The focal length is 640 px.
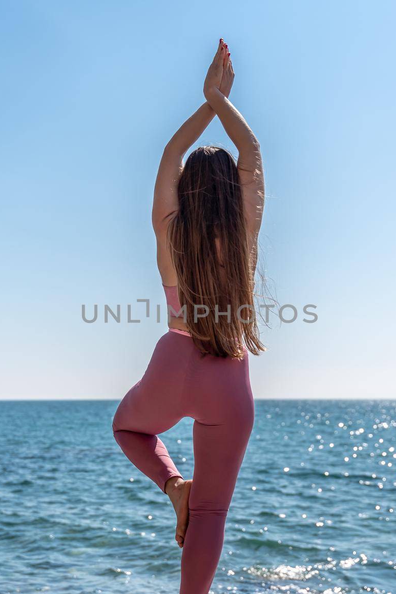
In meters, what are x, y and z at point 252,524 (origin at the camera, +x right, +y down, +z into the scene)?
(1.06, 4.43, 12.30)

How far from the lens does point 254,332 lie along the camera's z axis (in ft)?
9.21

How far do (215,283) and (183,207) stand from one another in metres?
0.37

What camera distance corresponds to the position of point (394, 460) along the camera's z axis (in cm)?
2944

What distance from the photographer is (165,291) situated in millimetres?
2902

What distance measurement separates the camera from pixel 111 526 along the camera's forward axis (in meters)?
11.7

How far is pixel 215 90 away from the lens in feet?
9.63

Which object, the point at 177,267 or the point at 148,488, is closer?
the point at 177,267

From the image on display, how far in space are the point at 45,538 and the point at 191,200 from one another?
9319mm

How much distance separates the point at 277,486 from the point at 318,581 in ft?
33.4

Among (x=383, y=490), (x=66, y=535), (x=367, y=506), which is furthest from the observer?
(x=383, y=490)

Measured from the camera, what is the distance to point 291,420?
68354 millimetres

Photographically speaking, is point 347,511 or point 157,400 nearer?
point 157,400

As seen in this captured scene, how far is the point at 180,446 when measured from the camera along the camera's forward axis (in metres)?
35.5

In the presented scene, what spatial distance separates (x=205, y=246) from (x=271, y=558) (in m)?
8.32

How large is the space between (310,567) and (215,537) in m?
7.58

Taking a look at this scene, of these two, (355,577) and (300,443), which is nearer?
(355,577)

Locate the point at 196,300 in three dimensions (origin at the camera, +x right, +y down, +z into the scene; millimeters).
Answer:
(-6, 16, 2703)

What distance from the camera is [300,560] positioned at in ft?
32.1

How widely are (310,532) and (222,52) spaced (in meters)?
10.8

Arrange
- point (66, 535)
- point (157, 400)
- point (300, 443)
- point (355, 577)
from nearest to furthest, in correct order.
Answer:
point (157, 400)
point (355, 577)
point (66, 535)
point (300, 443)

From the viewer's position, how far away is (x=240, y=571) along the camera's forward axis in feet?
29.2

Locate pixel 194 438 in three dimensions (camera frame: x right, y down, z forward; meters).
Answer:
(-0.01, 0.61, 2.70)
